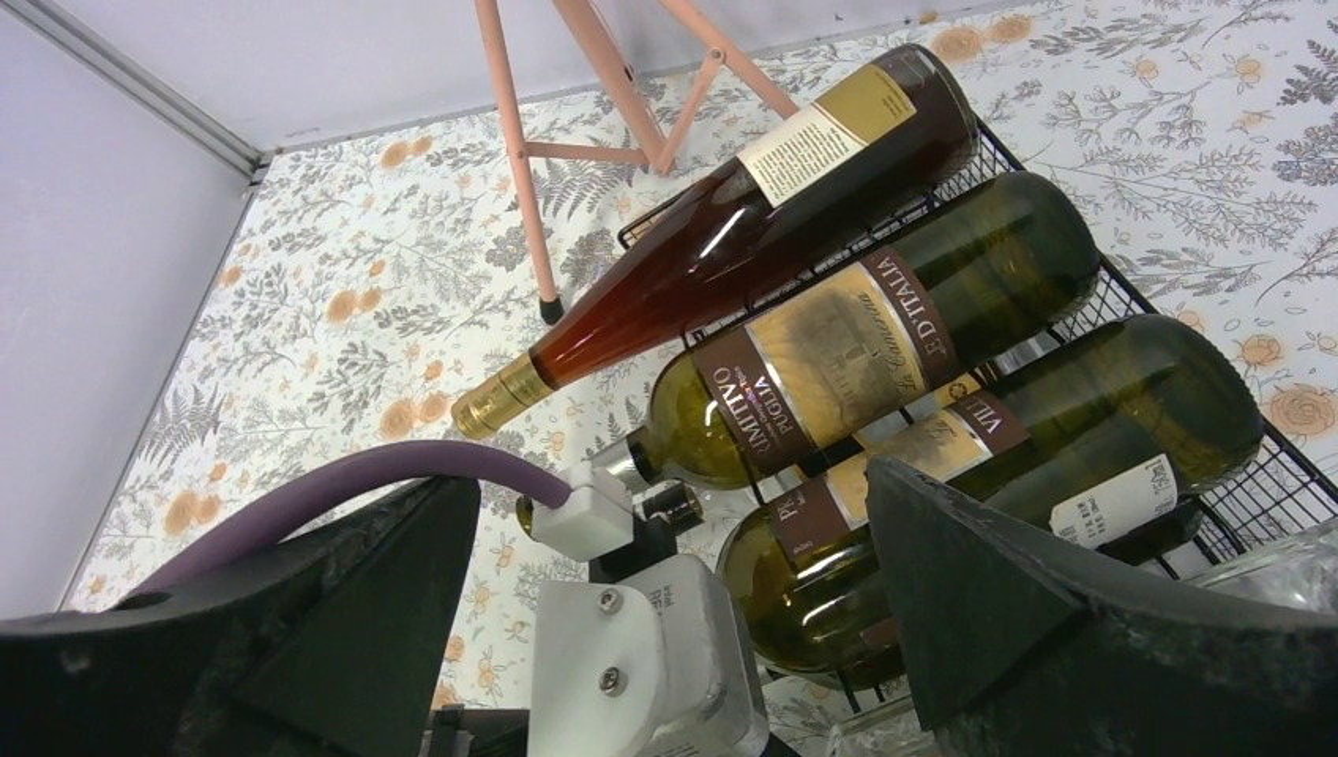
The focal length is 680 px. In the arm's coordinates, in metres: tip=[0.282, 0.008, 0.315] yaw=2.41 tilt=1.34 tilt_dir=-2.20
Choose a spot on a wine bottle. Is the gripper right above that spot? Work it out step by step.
Wine bottle: at (792, 201)
Where the gripper would land: (810, 576)
Error right in the picture ~ 0.008 m, ignoring height (the point only appears left of the landing spot because of the viewpoint)
Error up in the picture ~ 0.180 m
Picture right, in the arm's axes = (cos(yaw), sin(yaw)) = (cos(2.41), sin(2.41)) = (-0.744, 0.668)
Picture up, in the arm's axes = (-sin(yaw), cos(yaw)) = (-0.668, -0.744)
Move = error right * picture right + error up * picture up = 0.008 * (-0.744, 0.668) + 0.180 * (-0.668, -0.744) = (-0.126, -0.129) m
Goal = tip + move = (0.282, 0.008) + (-0.126, -0.129) = (0.156, -0.121) m
Length of the move = sqrt((-0.126)**2 + (-0.129)**2) = 0.180 m
Lined up (within 0.02 m)? 0.180 >= 0.02, so no
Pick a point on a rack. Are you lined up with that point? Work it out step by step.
Rack: at (1280, 497)
Where the gripper would land: (810, 576)
Error right in the picture ~ 0.217 m
Error up in the picture ~ 0.053 m
Picture right, in the arm's axes = (cos(yaw), sin(yaw)) = (cos(2.41), sin(2.41)) = (-0.744, 0.668)
Picture up, in the arm's axes = (-sin(yaw), cos(yaw)) = (-0.668, -0.744)
Move = error right * picture right + error up * picture up = 0.217 * (-0.744, 0.668) + 0.053 * (-0.668, -0.744) = (-0.197, 0.106) m
Goal = tip + move = (0.282, 0.008) + (-0.197, 0.106) = (0.085, 0.114) m
Length of the move = sqrt((-0.197)**2 + 0.106**2) = 0.224 m
Lined up (within 0.02 m)? 0.224 >= 0.02, so no
